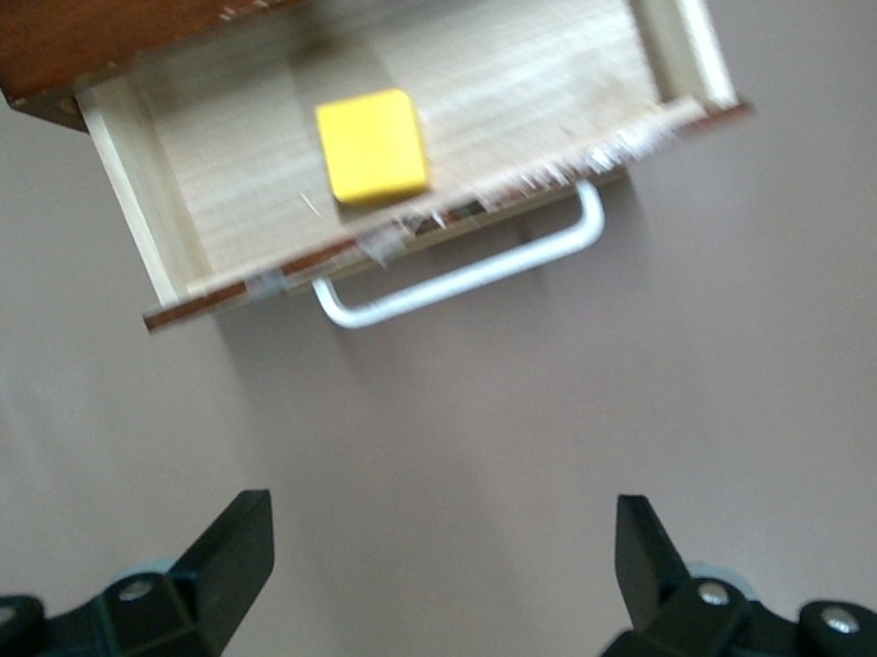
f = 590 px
<question>Where is the block at (371, 141) left-right relative to the gripper fingers, and how far in m? Tell me briefly.</question>
<answer>0.050 m left to line up with the block at (371, 141).</answer>
<question>How far left or right should I steer the arm to line up with the handle at (567, 241) in m? Tell me briefly.</question>
<answer>For the handle at (567, 241): 0.058 m right.</answer>
<question>Along the gripper's pointing direction, would the handle at (567, 241) lie beyond a 0.076 m advance?</question>
<answer>yes</answer>
